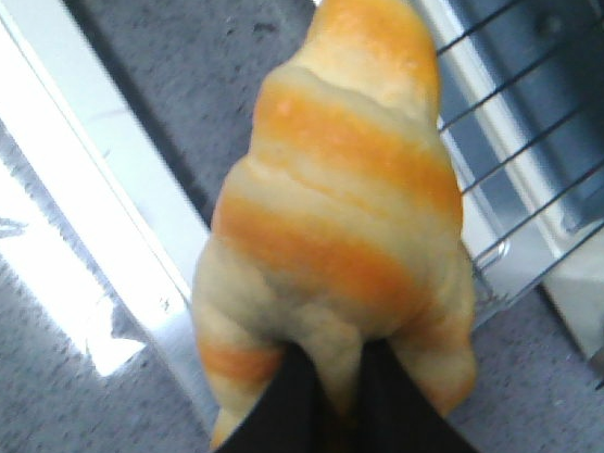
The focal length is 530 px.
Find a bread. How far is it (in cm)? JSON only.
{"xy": [334, 252], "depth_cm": 10.5}
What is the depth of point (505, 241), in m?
0.246
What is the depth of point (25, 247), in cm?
22.6
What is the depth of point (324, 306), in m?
0.106
